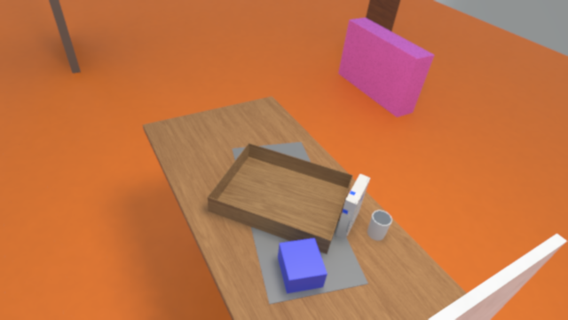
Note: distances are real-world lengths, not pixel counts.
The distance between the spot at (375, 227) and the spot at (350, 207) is 12 cm.
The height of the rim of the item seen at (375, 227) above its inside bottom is 7 cm.
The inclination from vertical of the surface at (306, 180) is 89°.
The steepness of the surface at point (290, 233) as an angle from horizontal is 90°.
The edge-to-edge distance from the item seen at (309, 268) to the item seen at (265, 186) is 1 cm.
